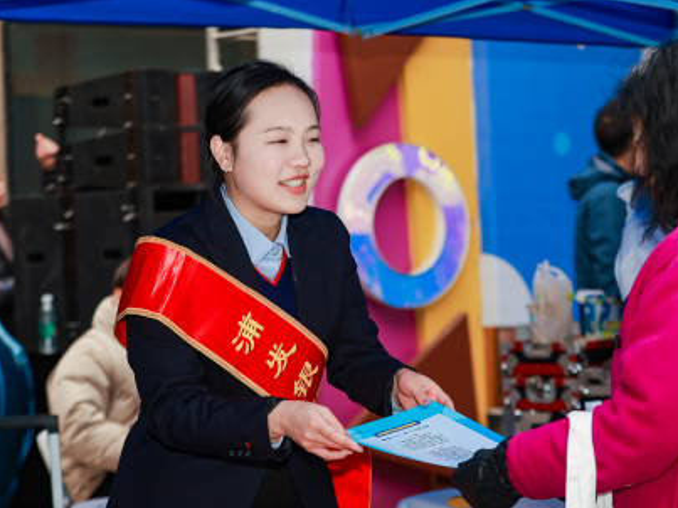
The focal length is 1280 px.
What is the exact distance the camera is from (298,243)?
253 centimetres

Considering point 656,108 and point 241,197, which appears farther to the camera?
point 241,197

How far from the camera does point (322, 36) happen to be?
20.7ft

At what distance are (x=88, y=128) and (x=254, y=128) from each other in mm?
4412

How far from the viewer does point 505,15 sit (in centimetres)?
466

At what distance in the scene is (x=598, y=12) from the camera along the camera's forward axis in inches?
183

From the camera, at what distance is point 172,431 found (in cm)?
224

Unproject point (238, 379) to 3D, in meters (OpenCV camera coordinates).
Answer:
(-0.19, 0.23, 2.39)

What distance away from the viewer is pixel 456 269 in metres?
6.63

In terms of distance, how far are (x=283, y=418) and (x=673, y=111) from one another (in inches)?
32.5

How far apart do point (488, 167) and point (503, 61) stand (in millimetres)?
589

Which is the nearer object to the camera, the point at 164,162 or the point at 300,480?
the point at 300,480

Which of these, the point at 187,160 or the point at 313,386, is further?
the point at 187,160

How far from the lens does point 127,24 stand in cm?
417

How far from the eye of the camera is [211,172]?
2.56 m

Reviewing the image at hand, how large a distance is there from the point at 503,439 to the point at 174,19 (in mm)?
2542

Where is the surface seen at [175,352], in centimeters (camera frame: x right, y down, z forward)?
(-30, 18, 233)

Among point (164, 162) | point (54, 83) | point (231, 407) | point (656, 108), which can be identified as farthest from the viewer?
point (54, 83)

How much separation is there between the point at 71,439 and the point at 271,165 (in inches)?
130

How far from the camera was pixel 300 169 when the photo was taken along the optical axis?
2404 mm

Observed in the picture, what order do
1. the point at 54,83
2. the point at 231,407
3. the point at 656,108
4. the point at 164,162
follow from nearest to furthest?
the point at 656,108 < the point at 231,407 < the point at 164,162 < the point at 54,83

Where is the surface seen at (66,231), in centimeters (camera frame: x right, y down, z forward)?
(-132, -11, 629)

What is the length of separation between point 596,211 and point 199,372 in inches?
139
